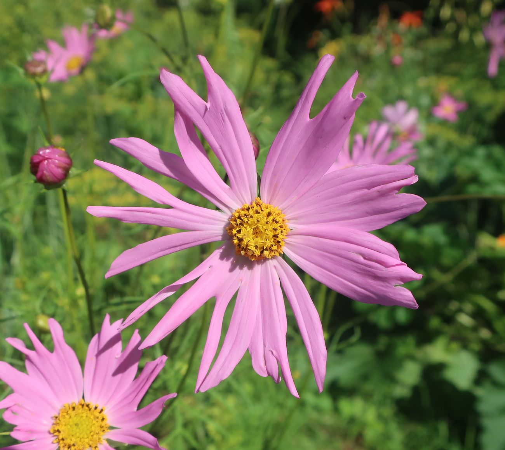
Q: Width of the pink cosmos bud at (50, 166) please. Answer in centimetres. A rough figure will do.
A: 1 centimetre
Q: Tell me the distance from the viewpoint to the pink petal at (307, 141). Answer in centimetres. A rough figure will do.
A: 16 centimetres
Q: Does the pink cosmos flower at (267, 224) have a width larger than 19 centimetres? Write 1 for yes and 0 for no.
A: 0
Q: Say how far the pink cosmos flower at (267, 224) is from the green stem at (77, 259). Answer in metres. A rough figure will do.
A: 0.05 metres
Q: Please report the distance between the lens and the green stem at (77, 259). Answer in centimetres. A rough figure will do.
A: 16 centimetres
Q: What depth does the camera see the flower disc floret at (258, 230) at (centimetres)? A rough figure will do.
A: 17 centimetres
